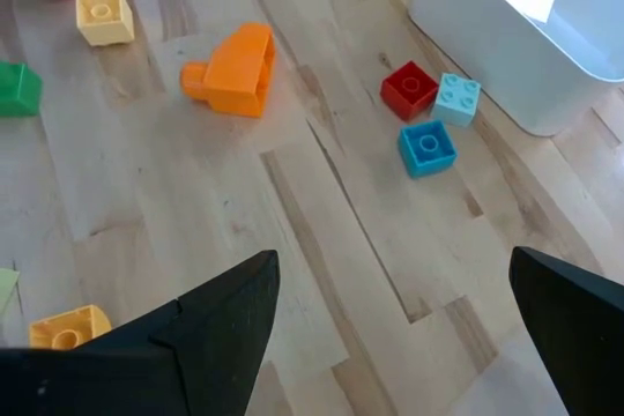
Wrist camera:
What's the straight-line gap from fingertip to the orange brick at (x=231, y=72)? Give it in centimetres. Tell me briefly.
Around 22.0 cm, I'd say.
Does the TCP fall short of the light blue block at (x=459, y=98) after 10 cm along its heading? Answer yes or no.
yes
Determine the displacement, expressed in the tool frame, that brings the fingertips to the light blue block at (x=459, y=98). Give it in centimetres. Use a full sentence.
The gripper should go 5.9 cm right, 3.1 cm up and 20.4 cm forward.
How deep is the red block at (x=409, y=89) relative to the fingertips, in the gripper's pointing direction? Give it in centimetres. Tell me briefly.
21.1 cm in the pointing direction.
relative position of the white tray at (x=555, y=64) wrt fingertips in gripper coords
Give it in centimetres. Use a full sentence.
11.1 cm right, 5.7 cm up and 16.5 cm forward to get there.
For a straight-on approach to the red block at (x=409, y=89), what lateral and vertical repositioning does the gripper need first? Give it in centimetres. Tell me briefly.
2.1 cm right and 3.8 cm up should do it.
